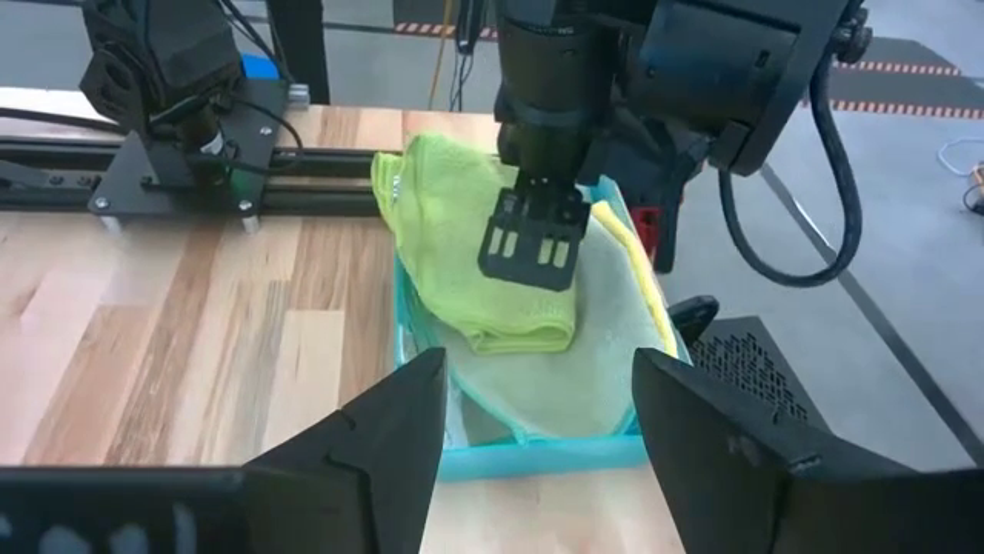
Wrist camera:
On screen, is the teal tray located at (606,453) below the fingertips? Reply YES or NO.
YES.
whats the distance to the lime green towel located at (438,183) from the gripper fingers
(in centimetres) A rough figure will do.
Distance is 27 cm.
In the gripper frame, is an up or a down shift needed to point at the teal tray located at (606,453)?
You'd move down.
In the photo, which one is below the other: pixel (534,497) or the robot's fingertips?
Pixel (534,497) appears below the robot's fingertips in the photo.
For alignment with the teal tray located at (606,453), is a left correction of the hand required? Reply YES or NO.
NO
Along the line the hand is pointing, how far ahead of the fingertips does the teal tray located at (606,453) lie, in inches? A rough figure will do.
Looks like 6 in.
